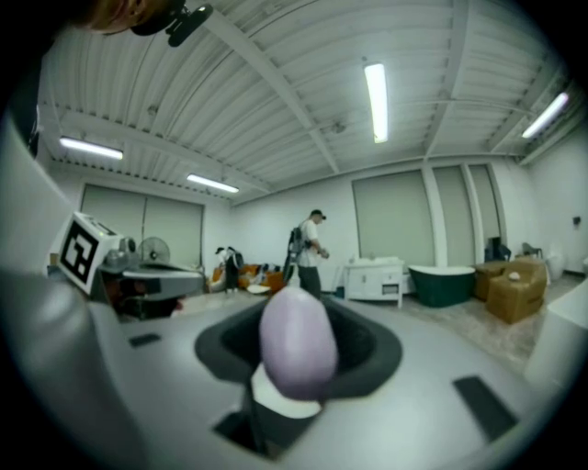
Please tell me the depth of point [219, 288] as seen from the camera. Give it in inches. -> About 132.1 inches from the camera.
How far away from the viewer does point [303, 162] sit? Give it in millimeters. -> About 2770 millimeters.
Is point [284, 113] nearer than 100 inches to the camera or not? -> yes
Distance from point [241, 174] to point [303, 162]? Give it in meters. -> Around 1.447 meters.
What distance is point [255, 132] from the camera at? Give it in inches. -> Estimated at 71.9 inches.
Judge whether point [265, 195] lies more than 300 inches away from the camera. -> no
